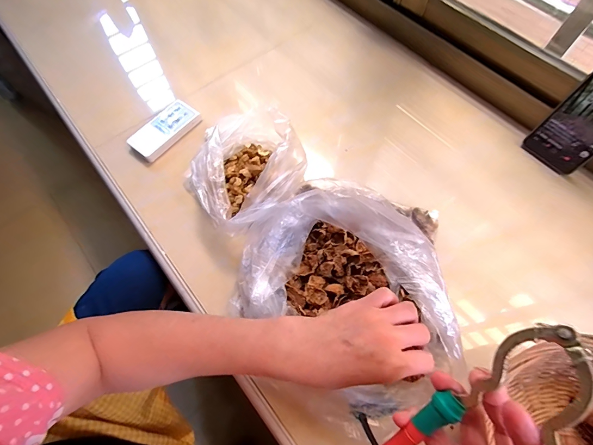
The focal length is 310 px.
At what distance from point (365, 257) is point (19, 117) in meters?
1.383

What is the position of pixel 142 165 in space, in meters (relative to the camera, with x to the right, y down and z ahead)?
(-0.222, -0.083, 0.454)

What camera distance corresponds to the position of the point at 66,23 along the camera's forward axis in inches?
39.98

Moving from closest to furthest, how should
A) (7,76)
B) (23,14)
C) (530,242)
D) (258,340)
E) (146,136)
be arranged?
(258,340)
(530,242)
(146,136)
(23,14)
(7,76)

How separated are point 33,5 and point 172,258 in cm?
91.3

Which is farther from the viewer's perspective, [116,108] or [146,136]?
[116,108]

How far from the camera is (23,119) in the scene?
3.728ft

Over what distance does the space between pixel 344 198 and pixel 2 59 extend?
1096 mm

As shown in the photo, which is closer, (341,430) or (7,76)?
(341,430)

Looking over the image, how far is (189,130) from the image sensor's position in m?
0.475

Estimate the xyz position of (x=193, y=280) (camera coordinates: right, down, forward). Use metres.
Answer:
(-0.128, 0.072, 0.391)

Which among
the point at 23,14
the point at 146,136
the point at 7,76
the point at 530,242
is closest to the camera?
the point at 530,242

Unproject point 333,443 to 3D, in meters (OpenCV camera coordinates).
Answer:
(0.036, 0.218, 0.310)

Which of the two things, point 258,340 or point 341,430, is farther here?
point 341,430

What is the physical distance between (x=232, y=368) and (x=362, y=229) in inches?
6.97

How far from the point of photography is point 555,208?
1.391 ft

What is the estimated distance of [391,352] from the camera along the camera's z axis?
25.6 centimetres

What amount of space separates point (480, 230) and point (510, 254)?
0.045 metres

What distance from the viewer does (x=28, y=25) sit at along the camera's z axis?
0.887 metres

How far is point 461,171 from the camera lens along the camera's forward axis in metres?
0.462

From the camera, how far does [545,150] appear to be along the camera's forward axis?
1.468 ft

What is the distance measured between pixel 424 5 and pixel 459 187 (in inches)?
11.84

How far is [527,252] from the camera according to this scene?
394 mm
